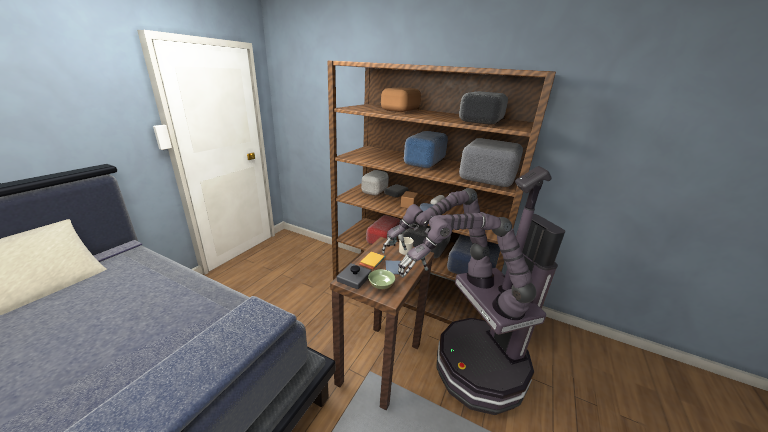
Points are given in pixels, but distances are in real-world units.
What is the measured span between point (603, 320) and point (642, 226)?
2.894 ft

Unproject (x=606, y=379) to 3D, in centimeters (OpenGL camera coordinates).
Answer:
(159.5, -117.2, -215.7)

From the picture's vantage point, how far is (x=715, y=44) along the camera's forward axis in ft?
5.541

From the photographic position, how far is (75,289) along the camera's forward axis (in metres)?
1.713

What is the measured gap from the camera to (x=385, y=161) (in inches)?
95.72

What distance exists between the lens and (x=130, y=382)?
1243mm

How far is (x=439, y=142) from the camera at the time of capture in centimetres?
229.1

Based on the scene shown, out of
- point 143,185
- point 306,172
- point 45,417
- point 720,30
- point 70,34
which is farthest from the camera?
point 306,172

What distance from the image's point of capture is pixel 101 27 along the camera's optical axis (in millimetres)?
1938

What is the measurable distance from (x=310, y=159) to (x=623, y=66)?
108.01 inches

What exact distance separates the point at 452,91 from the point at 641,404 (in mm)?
2548

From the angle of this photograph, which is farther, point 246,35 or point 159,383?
point 246,35

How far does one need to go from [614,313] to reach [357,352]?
83.03 inches

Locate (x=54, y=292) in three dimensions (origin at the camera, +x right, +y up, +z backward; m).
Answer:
(-1.842, -0.428, -1.683)

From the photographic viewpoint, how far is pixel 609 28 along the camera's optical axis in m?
1.860

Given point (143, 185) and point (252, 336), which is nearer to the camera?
point (252, 336)

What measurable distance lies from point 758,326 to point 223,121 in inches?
173.78

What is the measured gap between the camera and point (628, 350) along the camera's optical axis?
240.4cm

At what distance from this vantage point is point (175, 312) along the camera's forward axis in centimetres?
159.8

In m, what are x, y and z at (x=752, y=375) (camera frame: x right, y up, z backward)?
(2.643, -1.144, -2.159)

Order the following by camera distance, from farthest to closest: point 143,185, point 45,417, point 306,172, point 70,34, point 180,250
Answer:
point 306,172, point 180,250, point 143,185, point 70,34, point 45,417

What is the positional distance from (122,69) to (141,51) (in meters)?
0.193

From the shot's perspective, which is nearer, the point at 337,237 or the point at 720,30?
the point at 720,30
